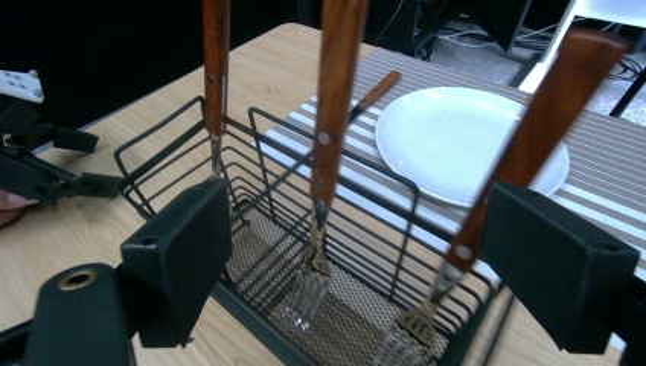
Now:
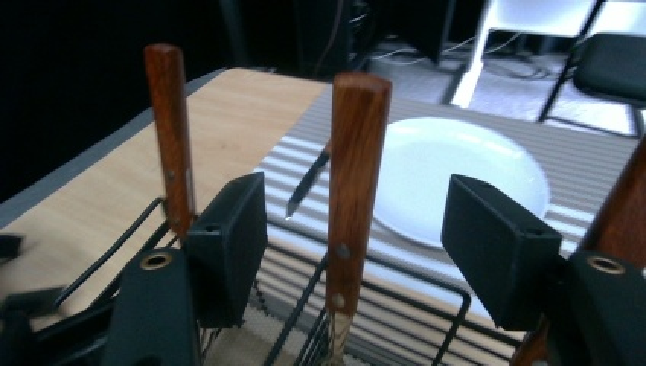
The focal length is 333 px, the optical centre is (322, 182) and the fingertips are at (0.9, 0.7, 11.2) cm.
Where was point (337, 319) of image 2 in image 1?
[318, 204]
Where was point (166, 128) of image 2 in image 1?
[211, 37]
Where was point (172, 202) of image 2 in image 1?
[209, 102]
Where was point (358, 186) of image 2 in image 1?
[337, 79]
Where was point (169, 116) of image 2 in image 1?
[214, 26]
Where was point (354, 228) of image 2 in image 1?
[333, 116]
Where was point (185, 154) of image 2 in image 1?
[223, 62]
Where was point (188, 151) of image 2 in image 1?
[226, 60]
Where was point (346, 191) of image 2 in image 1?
[328, 82]
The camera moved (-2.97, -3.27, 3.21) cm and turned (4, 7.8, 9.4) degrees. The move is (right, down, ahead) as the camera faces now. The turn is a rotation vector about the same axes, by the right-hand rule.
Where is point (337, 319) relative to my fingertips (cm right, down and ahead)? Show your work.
Same point in image 1: (318, 204)
Lens distortion: small
With the camera's turn undone = (318, 204) rotated by (-4, -7.8, -9.4) degrees = (278, 232)
Parallax in y = 232 - 319 = -87 px
Pixels from centre = 232 - 182 = 50 px
Depth = (focal length * move down - pixels from centre * move ahead) / parallax = (333 * (-3.27) - 50 * 3.21) / (-87) = (-1088.91 - 160.5) / (-87) = -1249.41 / (-87) = 14.4 cm
Right of the camera = (x - centre x) * depth / focal length = (337 - 322) * 14.4 / 333 = 0.6 cm
Down from the camera = (y - centre y) * depth / focal length = (319 - 182) * 14.4 / 333 = 5.9 cm
From the fingertips = (right, down, depth) - fingertips = (0.6, 5.9, 14.4) - (0.9, 0.7, 11.2) = (-0.3, 5.2, 3.2) cm
Would the fingertips close on that exact spot? no
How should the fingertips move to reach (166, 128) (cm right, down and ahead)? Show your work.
Same point in image 1: (211, 37)
Lens distortion: small
With the camera's turn undone = (211, 37) rotated by (-4, -7.8, -9.4) degrees = (140, 80)
Parallax in y = 80 - 128 = -48 px
Pixels from centre = 80 - 182 = -102 px
Depth = (focal length * move down - pixels from centre * move ahead) / parallax = (333 * (-3.27) - (-102) * 3.21) / (-48) = (-1088.91 - (-327.42)) / (-48) = -761.49 / (-48) = 15.9 cm
Right of the camera = (x - centre x) * depth / focal length = (166 - 322) * 15.9 / 333 = -7.4 cm
Down from the camera = (y - centre y) * depth / focal length = (128 - 182) * 15.9 / 333 = -2.6 cm
From the fingertips = (right, down, depth) - fingertips = (-7.4, -2.6, 15.9) - (0.9, 0.7, 11.2) = (-8.3, -3.3, 4.7) cm
Would the fingertips close on that exact spot? no
